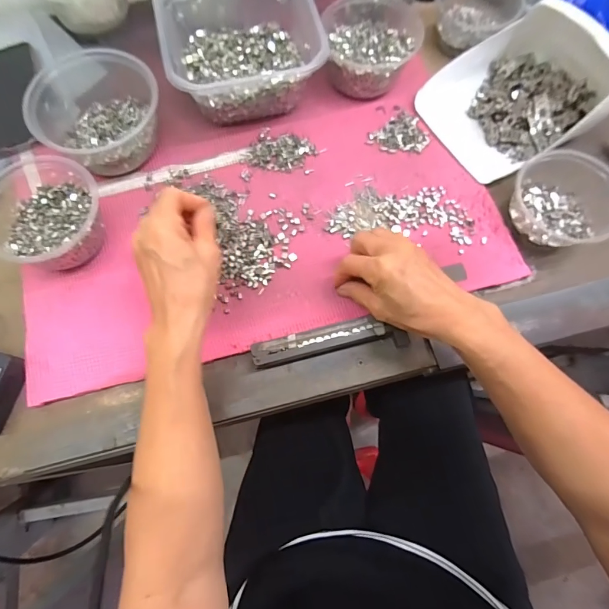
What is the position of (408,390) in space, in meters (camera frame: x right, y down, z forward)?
(0.152, 0.128, 0.556)

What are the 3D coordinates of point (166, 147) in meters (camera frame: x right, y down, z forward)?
(-0.167, -0.188, 0.448)

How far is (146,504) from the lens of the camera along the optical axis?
0.27 metres

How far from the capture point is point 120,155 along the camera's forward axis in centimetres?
39.9

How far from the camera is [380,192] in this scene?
44.0 cm

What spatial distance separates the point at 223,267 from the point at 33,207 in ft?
0.69

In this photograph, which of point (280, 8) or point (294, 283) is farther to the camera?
point (280, 8)

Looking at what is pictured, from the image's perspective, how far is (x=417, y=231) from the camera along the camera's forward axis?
0.42 metres

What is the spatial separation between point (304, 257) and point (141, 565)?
305 mm

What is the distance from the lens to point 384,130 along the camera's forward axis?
1.518ft

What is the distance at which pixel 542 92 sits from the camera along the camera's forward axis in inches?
17.95

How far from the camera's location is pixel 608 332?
1144mm

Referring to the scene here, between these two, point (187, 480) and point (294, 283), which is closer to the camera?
point (187, 480)

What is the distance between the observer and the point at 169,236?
294mm

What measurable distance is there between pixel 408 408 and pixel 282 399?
0.851 feet

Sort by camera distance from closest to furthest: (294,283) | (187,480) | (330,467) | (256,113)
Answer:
(187,480), (294,283), (256,113), (330,467)

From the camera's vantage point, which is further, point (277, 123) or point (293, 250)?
point (277, 123)

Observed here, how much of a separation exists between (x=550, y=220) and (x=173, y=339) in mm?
412

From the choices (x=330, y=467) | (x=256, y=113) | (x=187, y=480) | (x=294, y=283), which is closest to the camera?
(x=187, y=480)

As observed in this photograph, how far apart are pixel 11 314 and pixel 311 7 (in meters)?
0.47

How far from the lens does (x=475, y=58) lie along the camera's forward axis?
18.51 inches

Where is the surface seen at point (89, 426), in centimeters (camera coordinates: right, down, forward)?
(-21.2, 12.0, 34.9)

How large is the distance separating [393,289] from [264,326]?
0.451 ft
